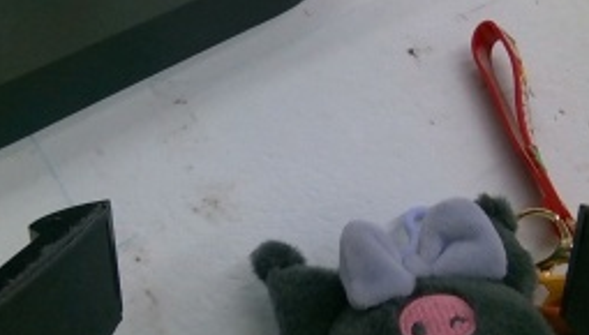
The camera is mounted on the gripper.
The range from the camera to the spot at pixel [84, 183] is 19.8 cm.
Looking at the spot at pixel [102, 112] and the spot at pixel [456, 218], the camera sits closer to the spot at pixel [456, 218].
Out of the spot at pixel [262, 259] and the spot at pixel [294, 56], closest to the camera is the spot at pixel [262, 259].
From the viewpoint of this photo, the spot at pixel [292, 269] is 15.7 cm away.
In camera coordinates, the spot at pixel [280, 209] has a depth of 19.7 cm.
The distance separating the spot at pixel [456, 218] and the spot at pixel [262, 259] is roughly 6.2 cm.
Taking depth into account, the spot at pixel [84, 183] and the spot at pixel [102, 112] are 3.7 cm apart.
